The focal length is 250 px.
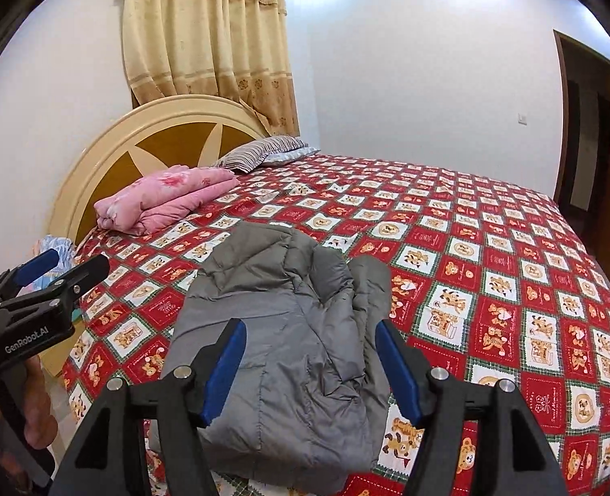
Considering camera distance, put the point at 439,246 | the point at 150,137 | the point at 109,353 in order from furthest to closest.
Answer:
1. the point at 150,137
2. the point at 439,246
3. the point at 109,353

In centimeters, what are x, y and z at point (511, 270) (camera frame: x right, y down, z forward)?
(46.1, 4.6, 41.4)

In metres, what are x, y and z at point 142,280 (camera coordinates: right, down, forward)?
(-0.388, 0.074, 0.501)

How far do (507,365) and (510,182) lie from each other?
223.3cm

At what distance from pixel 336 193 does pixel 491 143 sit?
183.3cm

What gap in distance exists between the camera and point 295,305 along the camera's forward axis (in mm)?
272

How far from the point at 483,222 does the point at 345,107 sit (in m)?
2.120

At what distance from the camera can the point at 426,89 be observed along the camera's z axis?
1.721 metres

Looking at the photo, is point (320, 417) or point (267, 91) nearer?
point (320, 417)

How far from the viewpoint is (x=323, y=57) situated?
2054mm

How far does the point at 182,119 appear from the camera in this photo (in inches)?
47.97

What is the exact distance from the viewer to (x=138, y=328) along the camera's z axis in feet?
1.184

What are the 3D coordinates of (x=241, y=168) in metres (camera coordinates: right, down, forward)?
(-0.349, -0.442, 1.294)

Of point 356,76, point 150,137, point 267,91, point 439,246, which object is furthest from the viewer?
point 356,76

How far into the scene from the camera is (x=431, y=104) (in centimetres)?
176.9

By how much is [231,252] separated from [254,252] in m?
0.039

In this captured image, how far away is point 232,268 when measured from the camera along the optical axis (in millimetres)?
347

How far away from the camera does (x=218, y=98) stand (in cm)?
137.6

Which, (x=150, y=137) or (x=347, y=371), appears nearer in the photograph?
(x=347, y=371)

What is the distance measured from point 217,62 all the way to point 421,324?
1.842m

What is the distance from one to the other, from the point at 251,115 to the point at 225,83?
33.5 centimetres

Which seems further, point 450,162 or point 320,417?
point 450,162

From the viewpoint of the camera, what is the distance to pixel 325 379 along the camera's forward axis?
0.182 m
